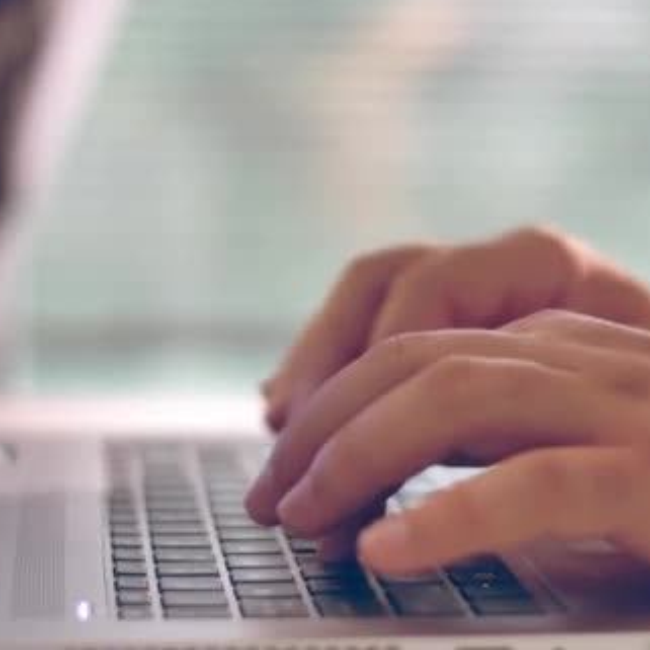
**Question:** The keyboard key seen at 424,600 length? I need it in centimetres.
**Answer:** 1.8

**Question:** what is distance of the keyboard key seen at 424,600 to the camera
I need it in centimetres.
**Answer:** 52.7

